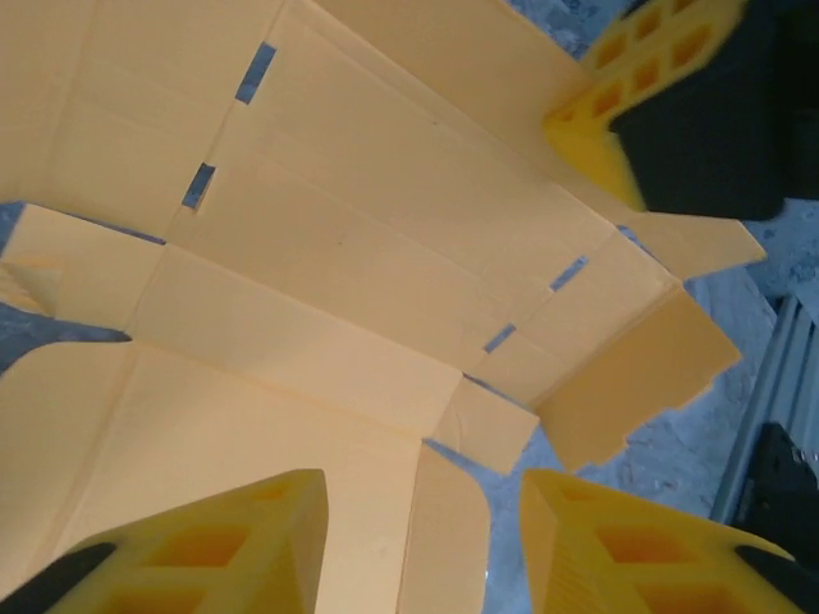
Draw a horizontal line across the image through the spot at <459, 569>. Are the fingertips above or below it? Above.
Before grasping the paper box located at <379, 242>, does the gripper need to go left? Yes.
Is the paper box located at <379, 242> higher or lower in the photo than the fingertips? Higher.
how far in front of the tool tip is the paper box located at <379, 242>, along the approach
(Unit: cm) 12.7 cm.
